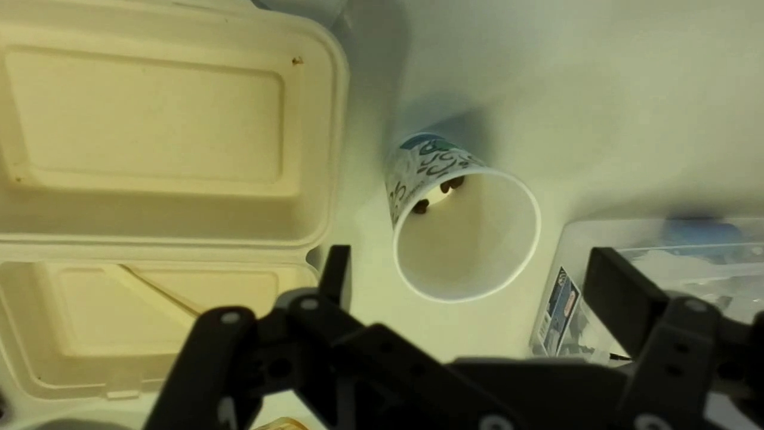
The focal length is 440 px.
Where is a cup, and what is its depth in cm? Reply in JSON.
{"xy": [465, 215], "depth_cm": 32.5}
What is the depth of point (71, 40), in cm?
26.4
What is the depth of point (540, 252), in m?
0.41
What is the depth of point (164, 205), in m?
0.31
